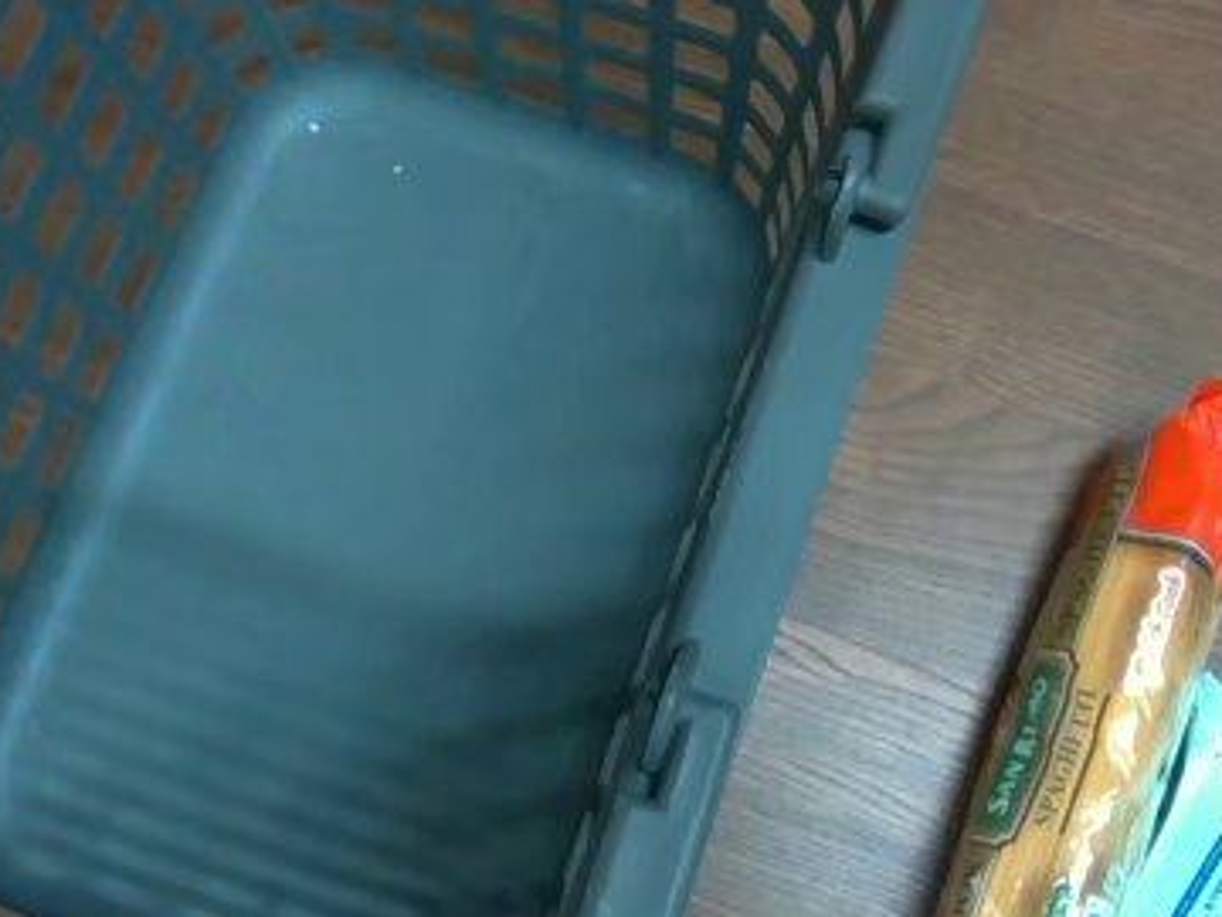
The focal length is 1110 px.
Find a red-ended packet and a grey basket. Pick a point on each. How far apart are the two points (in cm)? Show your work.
Red-ended packet: pixel (1101, 687), depth ≈ 40.9 cm
Grey basket: pixel (361, 286), depth ≈ 44.8 cm
Offset across the image ≈ 33.0 cm
Depth offset = 44.8 - 40.9 = 3.9 cm
Distance = sqrt(offset across the image^2 + depth offset^2) = sqrt(33.0^2 + 3.9^2) = 33.2 cm
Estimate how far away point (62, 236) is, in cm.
37.8
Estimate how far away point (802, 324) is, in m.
0.191
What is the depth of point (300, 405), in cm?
43.9
